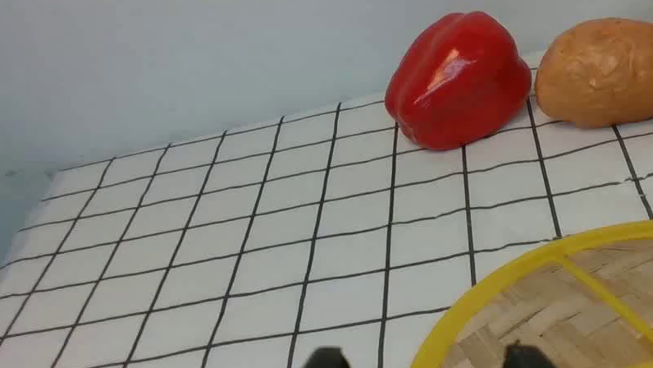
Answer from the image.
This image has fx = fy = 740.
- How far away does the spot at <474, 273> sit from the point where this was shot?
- 0.35 meters
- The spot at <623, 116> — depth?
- 0.40 meters
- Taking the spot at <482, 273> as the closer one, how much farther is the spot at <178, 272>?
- 0.08 meters
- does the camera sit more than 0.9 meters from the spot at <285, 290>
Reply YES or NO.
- NO
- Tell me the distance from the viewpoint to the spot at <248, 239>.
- 0.43 meters
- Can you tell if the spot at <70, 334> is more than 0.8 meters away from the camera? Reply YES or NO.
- NO
